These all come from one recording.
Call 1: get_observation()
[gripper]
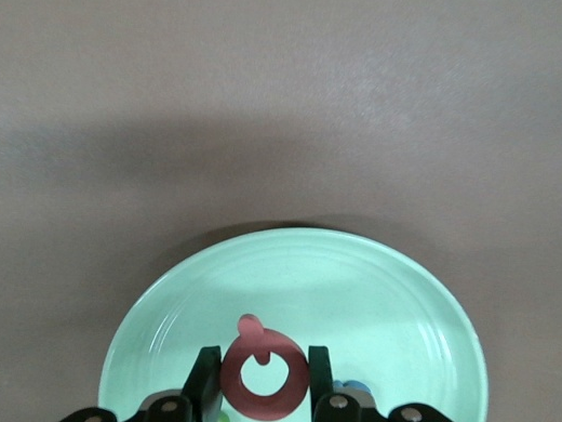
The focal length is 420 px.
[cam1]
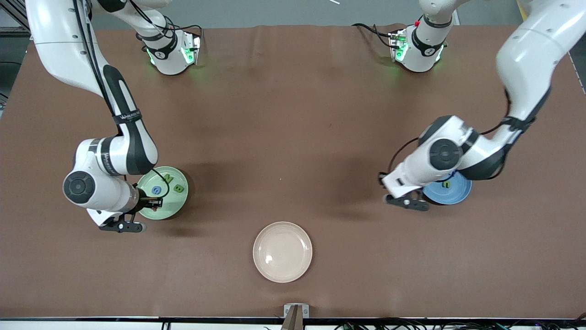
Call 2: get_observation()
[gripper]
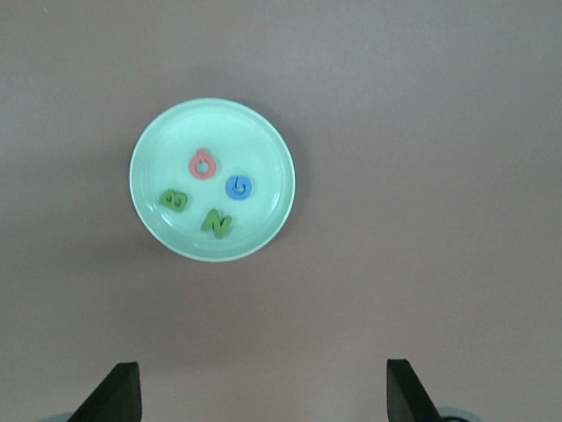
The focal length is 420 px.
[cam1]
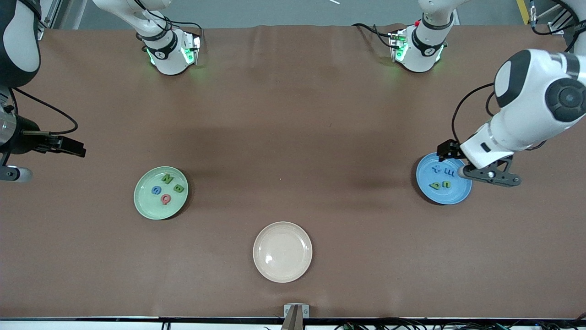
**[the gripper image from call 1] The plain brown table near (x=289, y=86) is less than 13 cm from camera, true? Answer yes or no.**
no

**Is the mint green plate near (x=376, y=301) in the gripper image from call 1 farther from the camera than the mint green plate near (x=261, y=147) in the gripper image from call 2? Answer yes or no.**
no

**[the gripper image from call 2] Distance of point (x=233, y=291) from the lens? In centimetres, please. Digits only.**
57.1

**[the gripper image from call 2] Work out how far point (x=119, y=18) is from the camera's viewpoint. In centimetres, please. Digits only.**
48.1

